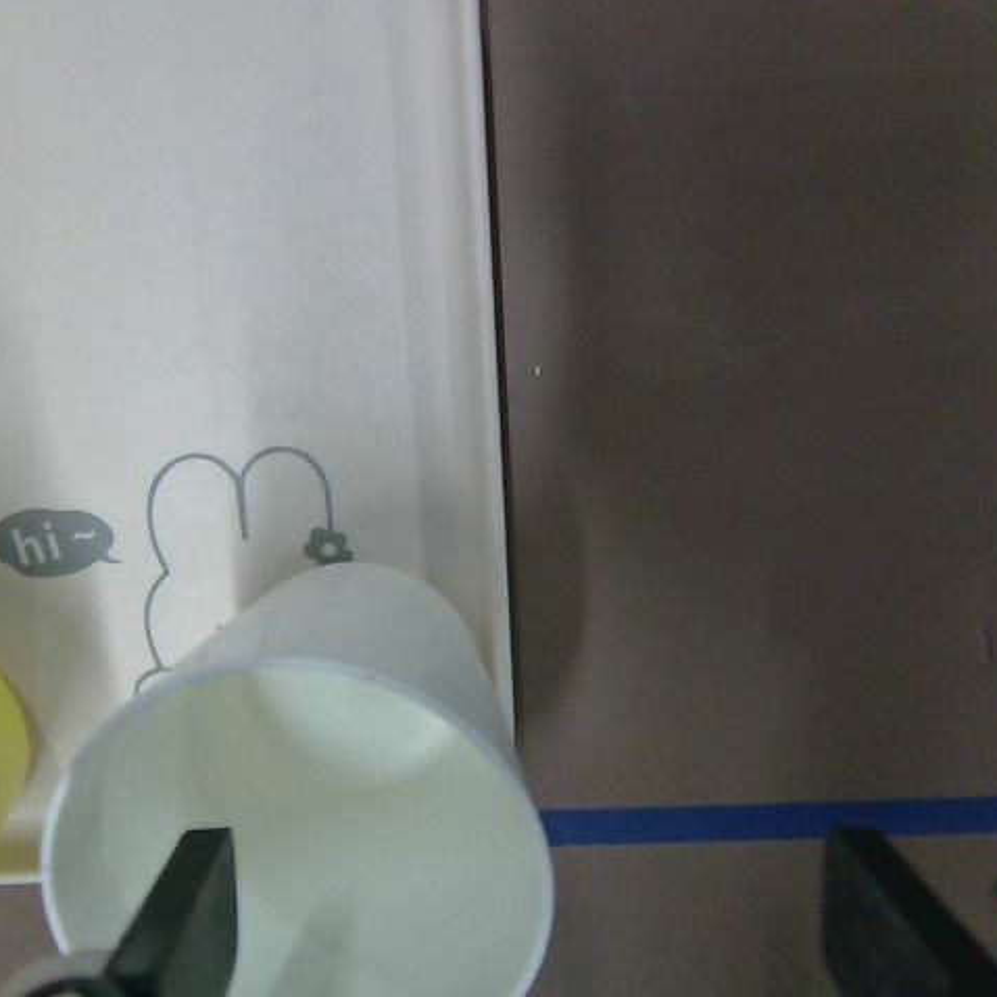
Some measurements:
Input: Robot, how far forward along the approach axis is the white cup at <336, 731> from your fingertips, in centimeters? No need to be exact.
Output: 7
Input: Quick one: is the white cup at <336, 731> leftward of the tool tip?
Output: yes
